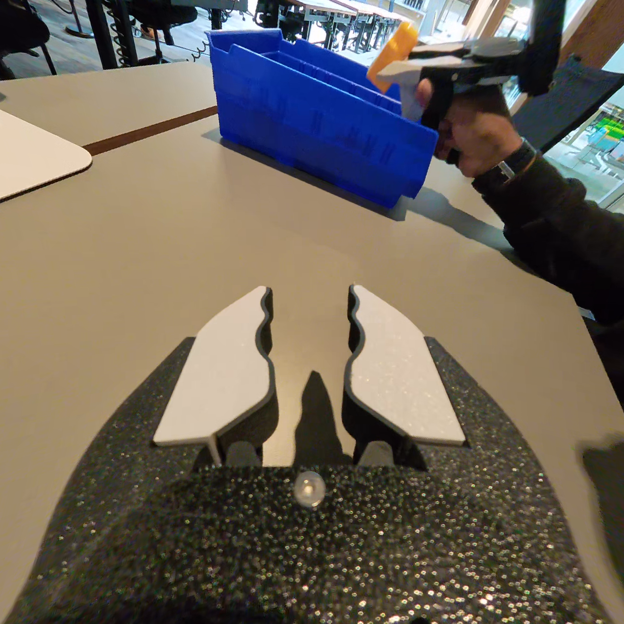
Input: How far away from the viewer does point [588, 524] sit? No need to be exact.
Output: 17 centimeters
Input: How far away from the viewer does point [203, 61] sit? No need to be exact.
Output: 268 centimeters
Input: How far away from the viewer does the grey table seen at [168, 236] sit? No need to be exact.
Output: 23 centimeters
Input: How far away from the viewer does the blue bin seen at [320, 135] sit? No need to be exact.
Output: 32 centimeters
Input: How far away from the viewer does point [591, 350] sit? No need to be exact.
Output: 29 centimeters
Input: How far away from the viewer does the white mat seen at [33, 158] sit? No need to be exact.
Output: 24 centimeters
